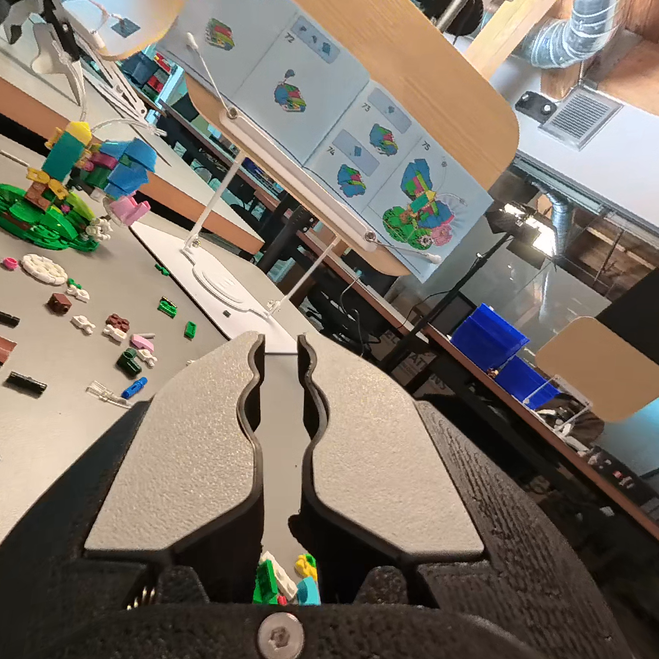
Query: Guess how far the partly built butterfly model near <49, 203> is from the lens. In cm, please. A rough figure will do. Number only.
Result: 29
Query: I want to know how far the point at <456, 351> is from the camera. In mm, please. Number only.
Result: 1644
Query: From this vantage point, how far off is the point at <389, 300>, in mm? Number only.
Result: 4346
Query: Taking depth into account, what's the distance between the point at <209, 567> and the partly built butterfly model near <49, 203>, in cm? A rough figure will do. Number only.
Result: 33
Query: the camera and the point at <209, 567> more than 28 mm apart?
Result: Yep.
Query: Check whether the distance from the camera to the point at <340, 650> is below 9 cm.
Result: Yep.
